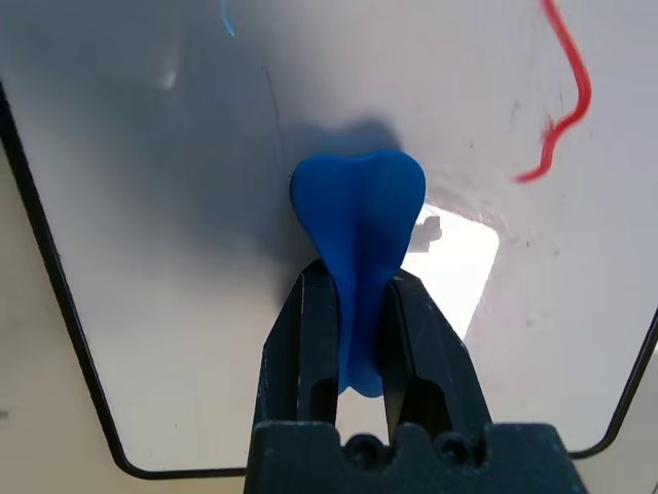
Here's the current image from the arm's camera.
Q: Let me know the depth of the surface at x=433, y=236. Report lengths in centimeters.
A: ~13.1 cm.
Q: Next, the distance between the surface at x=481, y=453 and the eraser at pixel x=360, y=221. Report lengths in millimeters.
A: ~61 mm.
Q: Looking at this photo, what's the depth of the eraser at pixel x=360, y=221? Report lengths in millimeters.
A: ~107 mm.
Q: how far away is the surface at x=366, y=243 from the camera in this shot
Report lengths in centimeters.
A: ~10.8 cm.
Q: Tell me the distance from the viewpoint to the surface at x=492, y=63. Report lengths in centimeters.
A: ~10.8 cm.
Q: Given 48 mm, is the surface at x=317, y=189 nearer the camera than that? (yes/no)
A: No.
